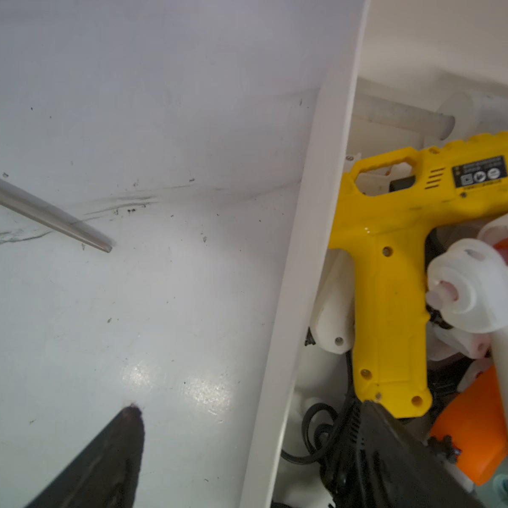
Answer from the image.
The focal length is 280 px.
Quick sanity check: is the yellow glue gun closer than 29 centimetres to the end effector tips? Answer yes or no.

yes

